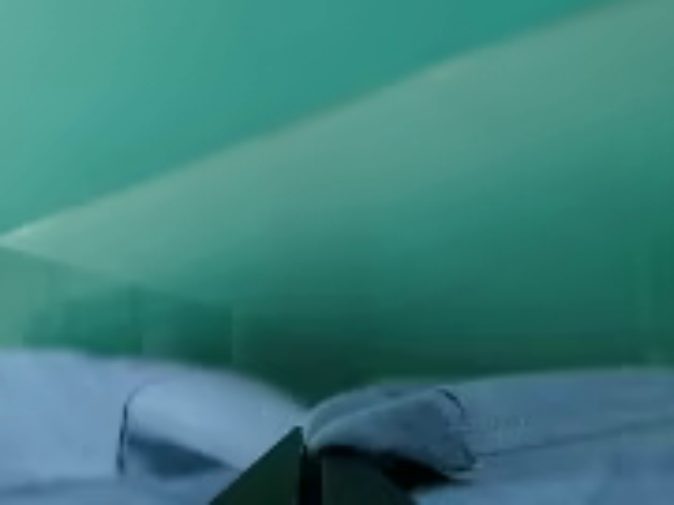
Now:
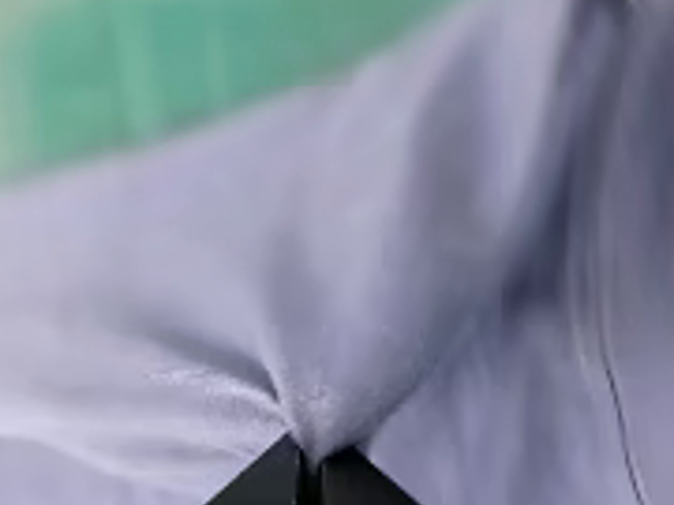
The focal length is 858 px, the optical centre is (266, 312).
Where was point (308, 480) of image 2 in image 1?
on the gripper
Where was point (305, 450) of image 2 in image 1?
on the gripper
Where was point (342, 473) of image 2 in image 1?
on the gripper
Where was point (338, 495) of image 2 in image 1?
on the gripper
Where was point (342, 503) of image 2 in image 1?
on the gripper
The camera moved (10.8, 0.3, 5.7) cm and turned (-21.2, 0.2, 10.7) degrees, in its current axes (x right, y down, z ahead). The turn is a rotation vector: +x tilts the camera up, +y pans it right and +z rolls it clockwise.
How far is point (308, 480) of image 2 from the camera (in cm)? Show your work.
Same point in image 1: it moves with the camera, so can't triangulate
Estimated depth ≈ 14.9 cm
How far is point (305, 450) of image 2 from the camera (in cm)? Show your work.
Same point in image 1: it moves with the camera, so can't triangulate
Estimated depth ≈ 15.5 cm
